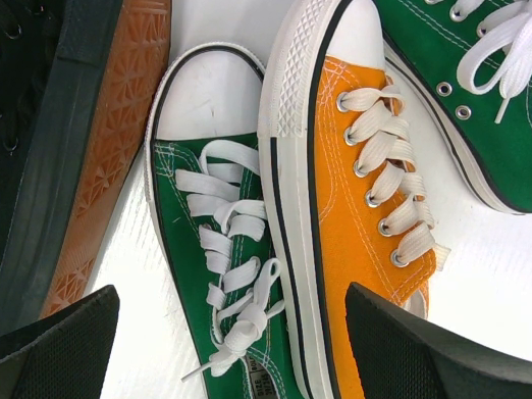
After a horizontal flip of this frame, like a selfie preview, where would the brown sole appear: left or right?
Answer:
Right
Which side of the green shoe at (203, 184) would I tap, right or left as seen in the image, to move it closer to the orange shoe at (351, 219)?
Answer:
Left
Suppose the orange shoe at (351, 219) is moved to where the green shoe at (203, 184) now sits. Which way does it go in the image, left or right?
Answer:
Left
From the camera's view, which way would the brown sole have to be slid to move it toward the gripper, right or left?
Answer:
Right
